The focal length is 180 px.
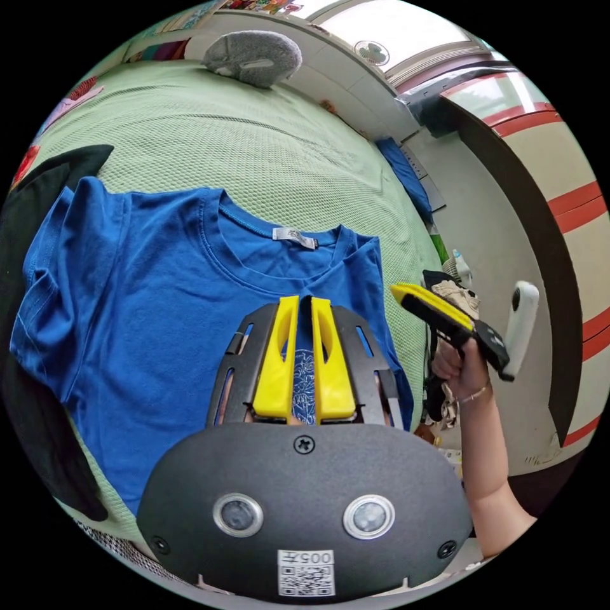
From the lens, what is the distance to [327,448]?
46 mm

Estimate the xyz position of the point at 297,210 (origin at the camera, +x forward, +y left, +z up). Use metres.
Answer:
(0.282, 0.019, 0.171)

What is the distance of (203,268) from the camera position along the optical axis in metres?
0.17

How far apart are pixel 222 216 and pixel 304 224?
0.453 ft

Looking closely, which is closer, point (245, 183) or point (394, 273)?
point (245, 183)

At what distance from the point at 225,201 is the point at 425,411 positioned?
26.41 inches

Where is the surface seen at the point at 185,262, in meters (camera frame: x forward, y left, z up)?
(0.159, 0.131, 0.049)

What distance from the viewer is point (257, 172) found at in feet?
0.81

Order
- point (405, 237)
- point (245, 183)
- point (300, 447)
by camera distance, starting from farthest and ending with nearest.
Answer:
point (405, 237) > point (245, 183) > point (300, 447)

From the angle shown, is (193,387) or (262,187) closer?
(193,387)

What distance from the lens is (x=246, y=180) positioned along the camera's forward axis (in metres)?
0.23

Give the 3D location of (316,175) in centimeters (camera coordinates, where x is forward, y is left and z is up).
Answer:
(34.8, -1.9, 31.2)

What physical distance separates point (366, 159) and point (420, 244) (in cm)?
52.2

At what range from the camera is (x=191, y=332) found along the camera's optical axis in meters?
0.15

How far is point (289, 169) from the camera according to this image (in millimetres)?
298

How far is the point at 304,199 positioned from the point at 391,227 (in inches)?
14.18

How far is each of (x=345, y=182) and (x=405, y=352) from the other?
48.1 centimetres

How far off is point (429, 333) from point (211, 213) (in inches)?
23.59

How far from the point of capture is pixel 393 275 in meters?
0.42

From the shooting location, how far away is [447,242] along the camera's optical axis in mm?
1049

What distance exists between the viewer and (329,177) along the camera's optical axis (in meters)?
0.38

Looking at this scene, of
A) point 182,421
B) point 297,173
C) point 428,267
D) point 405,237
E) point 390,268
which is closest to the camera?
point 182,421
